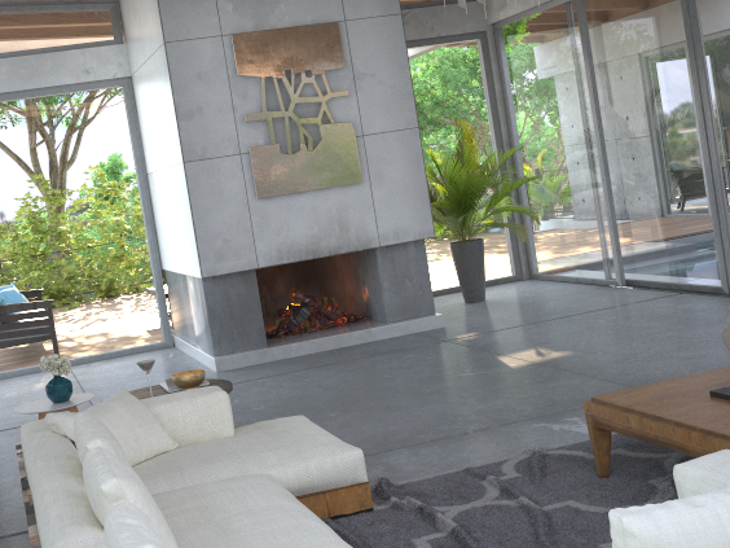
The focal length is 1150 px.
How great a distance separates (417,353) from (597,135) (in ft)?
10.3

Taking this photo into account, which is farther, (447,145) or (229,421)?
(447,145)

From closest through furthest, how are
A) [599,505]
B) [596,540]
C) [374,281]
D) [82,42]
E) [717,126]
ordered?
[596,540] → [599,505] → [717,126] → [374,281] → [82,42]

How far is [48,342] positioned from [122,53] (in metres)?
2.88

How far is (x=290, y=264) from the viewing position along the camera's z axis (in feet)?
38.0

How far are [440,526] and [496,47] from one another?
27.6 feet

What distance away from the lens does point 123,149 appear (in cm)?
1105

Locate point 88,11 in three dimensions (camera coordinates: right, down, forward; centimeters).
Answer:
(-268, -255, 1089)

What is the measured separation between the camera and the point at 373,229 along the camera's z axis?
31.6 feet

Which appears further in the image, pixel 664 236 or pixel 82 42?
pixel 82 42

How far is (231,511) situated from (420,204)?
594 cm

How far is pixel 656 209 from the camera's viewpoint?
33.2 feet

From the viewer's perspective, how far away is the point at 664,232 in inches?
396

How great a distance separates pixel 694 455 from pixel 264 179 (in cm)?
561

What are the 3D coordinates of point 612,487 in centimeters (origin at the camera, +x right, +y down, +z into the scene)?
(100, 86, 478)

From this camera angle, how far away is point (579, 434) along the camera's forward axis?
572 centimetres

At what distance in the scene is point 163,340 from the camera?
11.2 m

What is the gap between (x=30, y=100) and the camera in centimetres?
1075

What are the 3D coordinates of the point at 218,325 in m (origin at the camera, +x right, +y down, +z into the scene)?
(-1.21, 0.42, 9.38)

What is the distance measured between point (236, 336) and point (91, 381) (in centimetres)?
139

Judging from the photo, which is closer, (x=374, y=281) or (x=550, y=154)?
(x=374, y=281)

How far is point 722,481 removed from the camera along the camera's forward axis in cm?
309

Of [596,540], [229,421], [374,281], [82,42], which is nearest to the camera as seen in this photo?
[596,540]
